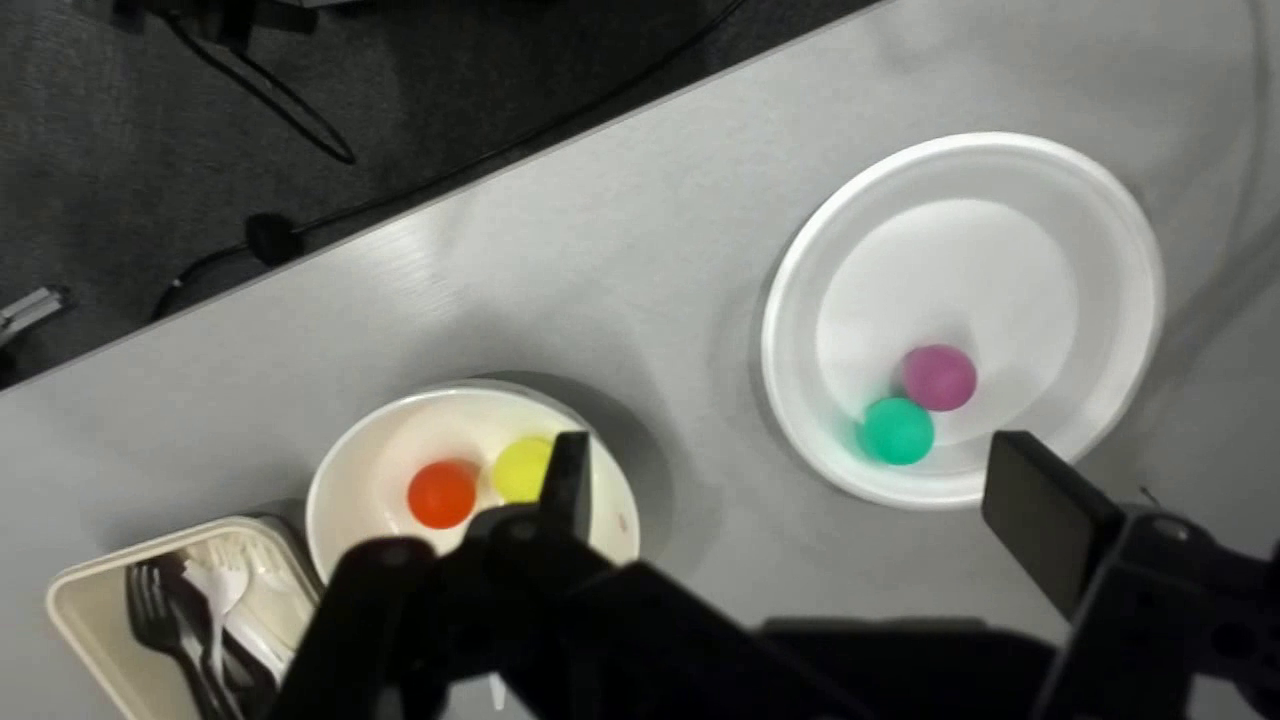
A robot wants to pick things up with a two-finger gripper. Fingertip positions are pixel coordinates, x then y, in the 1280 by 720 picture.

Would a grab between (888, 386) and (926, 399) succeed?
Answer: No

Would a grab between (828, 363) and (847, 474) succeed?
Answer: No

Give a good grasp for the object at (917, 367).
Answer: [[847, 377], [941, 437]]

